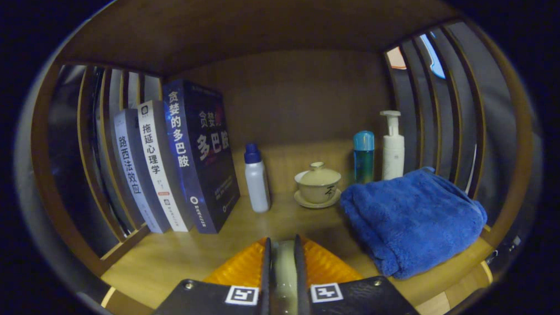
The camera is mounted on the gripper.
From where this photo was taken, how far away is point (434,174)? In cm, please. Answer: 21.3 cm
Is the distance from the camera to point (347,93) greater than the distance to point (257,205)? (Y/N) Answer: Y
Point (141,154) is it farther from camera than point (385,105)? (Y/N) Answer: N
